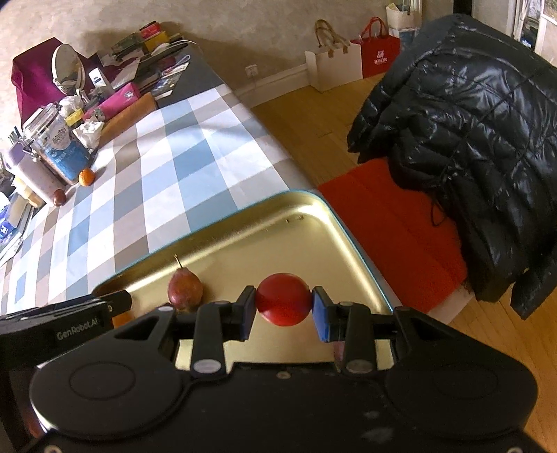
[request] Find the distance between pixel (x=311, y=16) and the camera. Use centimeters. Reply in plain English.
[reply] Depth: 131.3 centimeters.
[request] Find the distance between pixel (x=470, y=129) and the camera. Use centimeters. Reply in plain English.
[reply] Depth: 41.3 centimeters.
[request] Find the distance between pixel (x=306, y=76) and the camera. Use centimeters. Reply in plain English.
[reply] Depth: 166.1 centimeters.
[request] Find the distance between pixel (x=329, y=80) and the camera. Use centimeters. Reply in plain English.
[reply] Depth: 162.3 centimeters.
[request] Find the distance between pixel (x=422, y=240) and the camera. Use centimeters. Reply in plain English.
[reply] Depth: 51.9 centimeters.
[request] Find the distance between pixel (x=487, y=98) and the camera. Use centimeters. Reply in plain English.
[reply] Depth: 35.0 centimeters.
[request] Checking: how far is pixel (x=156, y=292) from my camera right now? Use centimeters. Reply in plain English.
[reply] It's about 26.5 centimeters away.
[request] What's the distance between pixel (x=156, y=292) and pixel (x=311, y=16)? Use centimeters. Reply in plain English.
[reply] My estimate is 185.7 centimeters.
